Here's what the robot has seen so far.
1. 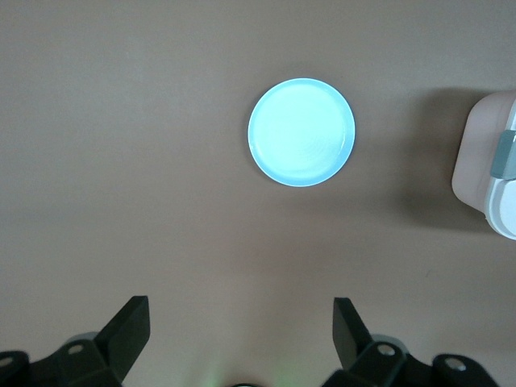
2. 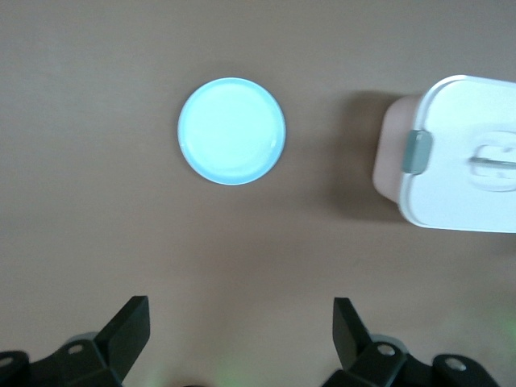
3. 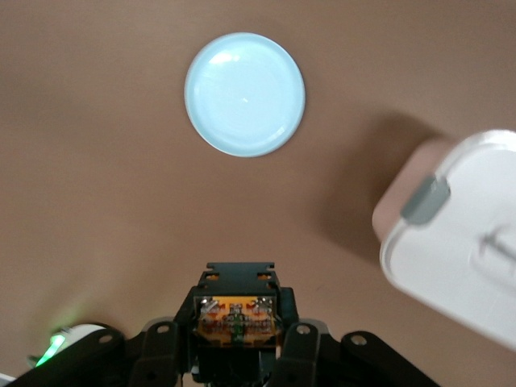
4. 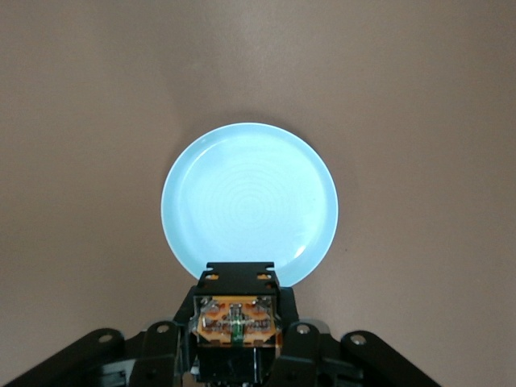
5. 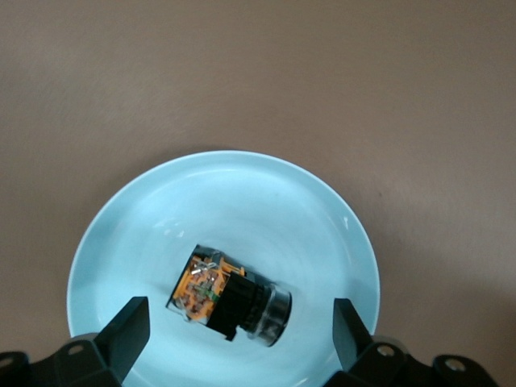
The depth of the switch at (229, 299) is 0.175 m.
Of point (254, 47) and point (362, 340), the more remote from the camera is point (254, 47).
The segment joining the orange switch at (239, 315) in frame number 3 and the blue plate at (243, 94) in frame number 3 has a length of 0.434 m.
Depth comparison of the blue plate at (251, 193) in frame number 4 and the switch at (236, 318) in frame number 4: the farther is the blue plate.
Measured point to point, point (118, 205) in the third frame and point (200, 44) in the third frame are 0.319 m apart.
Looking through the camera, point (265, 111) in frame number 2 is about 0.563 m away.
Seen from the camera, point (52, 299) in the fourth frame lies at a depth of 0.367 m.
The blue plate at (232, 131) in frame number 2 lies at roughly 0.565 m from the camera.
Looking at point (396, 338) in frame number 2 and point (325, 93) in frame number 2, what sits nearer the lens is point (325, 93) in frame number 2.
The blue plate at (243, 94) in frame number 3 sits 0.504 m from the camera.
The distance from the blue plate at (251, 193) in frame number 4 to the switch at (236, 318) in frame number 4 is 0.221 m.
